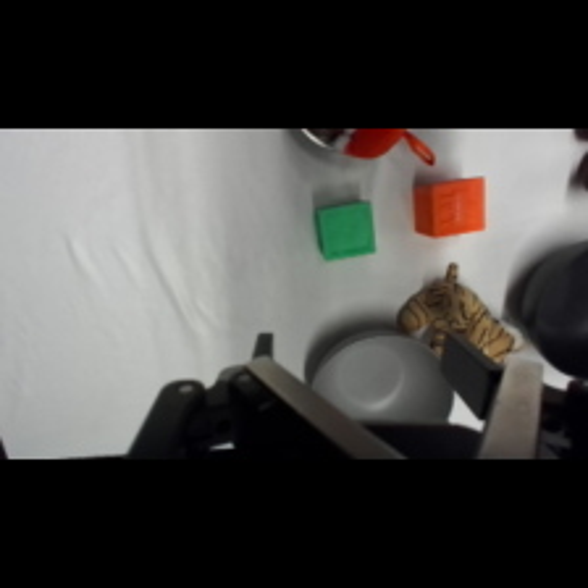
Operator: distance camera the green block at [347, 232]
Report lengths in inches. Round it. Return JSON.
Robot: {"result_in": 13}
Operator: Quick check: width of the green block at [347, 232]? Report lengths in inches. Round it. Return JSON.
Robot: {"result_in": 2}
